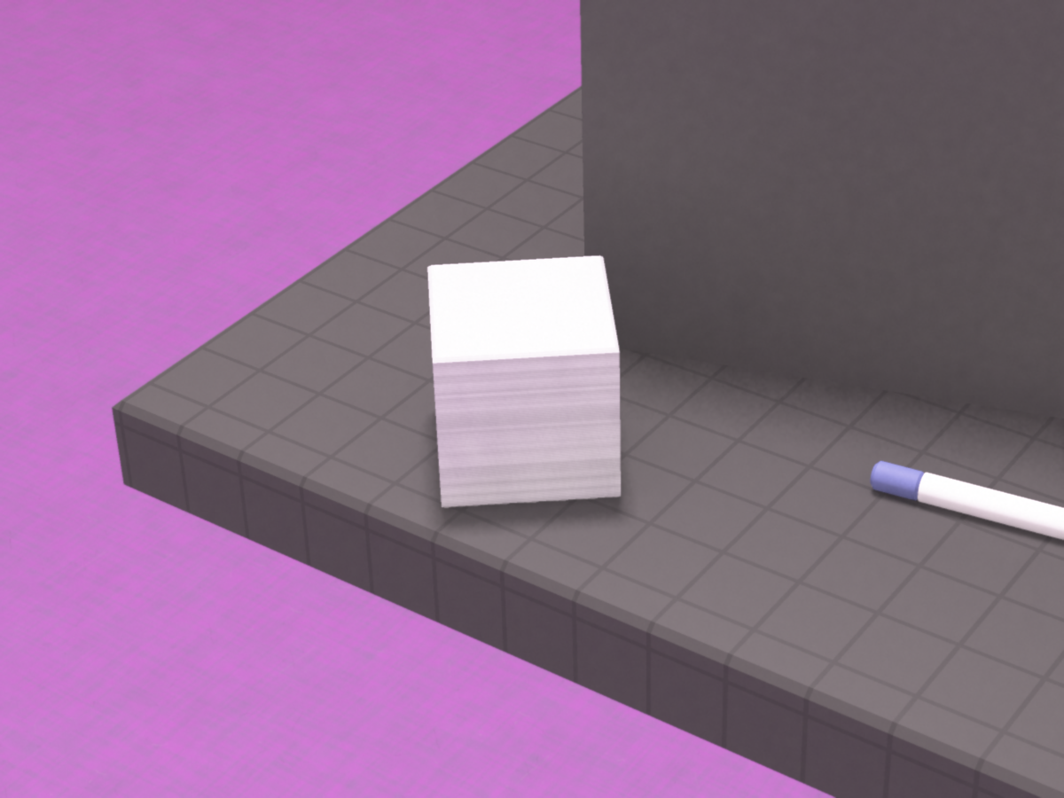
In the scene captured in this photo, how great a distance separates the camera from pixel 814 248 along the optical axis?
24.26 inches

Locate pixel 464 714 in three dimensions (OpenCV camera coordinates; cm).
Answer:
(-4.7, 21.7, 161.5)

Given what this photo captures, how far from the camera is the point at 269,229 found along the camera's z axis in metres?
2.175

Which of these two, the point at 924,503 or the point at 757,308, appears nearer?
the point at 924,503

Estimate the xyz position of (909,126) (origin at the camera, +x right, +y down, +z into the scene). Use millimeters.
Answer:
(94, -68, 588)

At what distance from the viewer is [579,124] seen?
0.765m

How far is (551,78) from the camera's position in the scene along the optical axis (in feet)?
7.925

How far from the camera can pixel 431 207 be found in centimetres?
72.3

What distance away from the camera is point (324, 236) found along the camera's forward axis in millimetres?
2161

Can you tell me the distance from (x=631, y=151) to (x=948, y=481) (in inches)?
4.72

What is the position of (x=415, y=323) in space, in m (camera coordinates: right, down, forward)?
(-0.033, -0.022, 0.668)

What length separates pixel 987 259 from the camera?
1.973ft

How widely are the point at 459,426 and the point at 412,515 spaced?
28mm

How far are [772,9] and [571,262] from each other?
0.269 feet

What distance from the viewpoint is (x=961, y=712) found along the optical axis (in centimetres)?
52.6

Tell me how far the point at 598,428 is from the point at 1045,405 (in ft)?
0.408

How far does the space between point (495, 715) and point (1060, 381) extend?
103.6 centimetres

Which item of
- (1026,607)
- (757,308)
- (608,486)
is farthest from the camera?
(757,308)

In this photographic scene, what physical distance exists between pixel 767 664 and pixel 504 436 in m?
0.090

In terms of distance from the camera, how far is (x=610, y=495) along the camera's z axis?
595 millimetres

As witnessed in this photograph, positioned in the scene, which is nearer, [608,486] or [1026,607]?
[1026,607]

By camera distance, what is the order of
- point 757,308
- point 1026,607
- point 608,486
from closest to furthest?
point 1026,607, point 608,486, point 757,308
